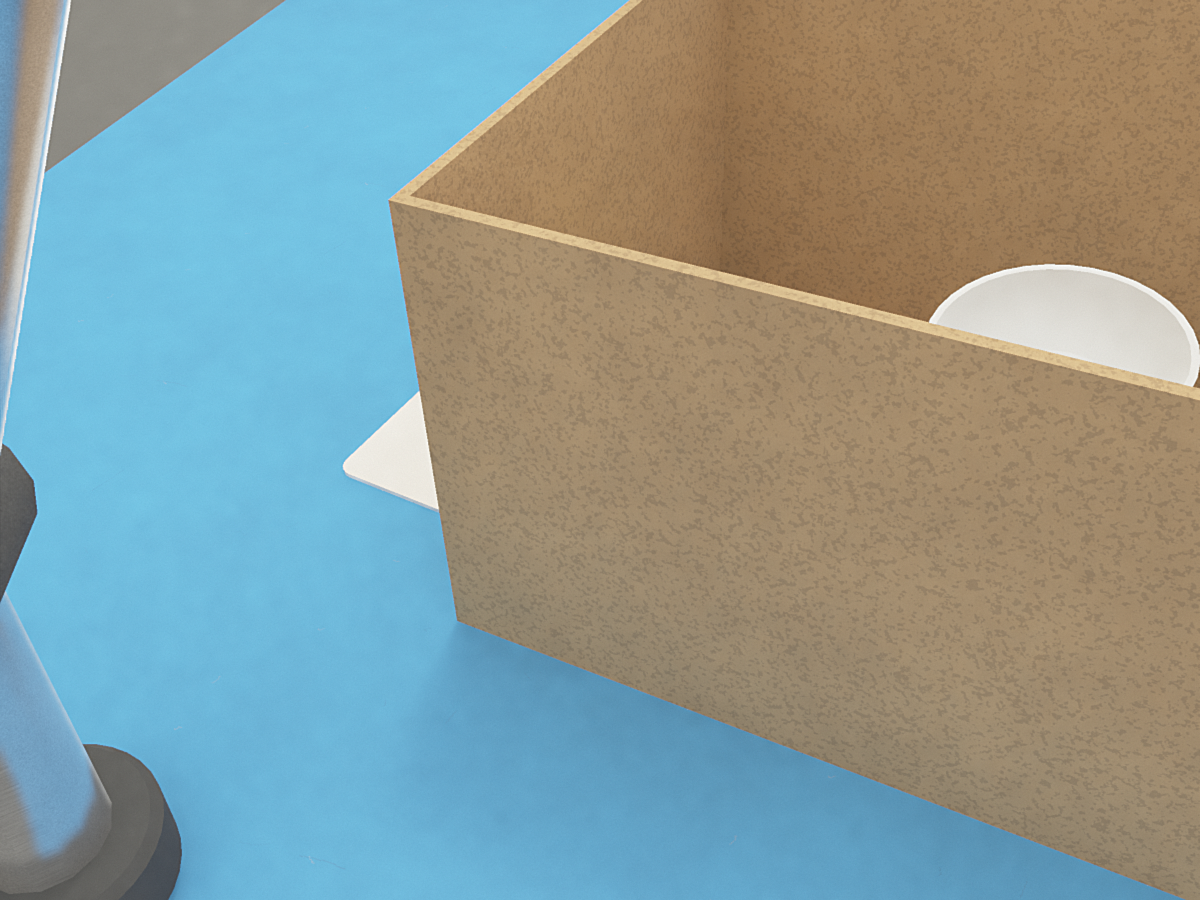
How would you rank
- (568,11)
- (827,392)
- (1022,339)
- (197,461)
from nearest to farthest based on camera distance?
(827,392), (1022,339), (197,461), (568,11)

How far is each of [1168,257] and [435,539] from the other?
39.0cm

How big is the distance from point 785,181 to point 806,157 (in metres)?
0.020

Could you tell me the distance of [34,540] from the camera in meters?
0.639

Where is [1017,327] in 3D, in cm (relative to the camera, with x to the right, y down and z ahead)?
(17.5, -5.1, 53.5)

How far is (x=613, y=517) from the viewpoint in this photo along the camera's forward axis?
49.2 centimetres

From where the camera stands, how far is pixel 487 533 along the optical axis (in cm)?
53.6

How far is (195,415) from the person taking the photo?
0.710m

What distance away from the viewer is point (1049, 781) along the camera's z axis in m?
0.468

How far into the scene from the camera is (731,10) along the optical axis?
0.664 metres

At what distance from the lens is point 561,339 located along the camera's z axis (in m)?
0.446

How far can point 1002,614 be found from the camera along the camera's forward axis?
429mm

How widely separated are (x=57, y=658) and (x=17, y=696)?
0.185 meters

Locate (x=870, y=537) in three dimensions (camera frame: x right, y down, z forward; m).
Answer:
(0.092, 0.030, 0.435)

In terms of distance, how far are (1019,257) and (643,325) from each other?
0.329 m

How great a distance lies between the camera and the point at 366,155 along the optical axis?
931 millimetres

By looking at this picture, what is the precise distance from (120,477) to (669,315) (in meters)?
0.380

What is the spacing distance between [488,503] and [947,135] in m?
0.315

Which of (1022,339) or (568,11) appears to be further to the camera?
(568,11)

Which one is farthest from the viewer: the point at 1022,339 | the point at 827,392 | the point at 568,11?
the point at 568,11

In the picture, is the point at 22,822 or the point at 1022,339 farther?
the point at 1022,339

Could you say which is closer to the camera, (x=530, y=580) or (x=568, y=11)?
(x=530, y=580)

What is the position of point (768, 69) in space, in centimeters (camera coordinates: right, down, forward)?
(8.9, -20.1, 67.5)
